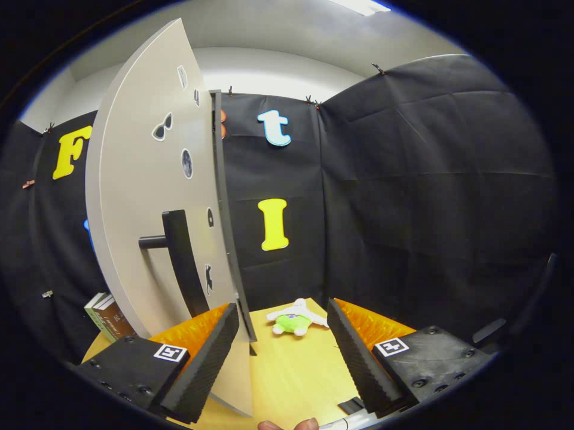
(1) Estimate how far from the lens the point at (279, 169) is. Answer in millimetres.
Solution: Approximately 987 mm
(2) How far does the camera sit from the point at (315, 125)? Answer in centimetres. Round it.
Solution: Approximately 106 cm
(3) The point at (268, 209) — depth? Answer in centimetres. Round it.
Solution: Approximately 97 cm
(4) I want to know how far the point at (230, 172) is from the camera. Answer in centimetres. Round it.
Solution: Approximately 89 cm
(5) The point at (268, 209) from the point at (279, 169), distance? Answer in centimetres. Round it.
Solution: Approximately 24 cm
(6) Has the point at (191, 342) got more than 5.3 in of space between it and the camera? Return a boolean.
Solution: False
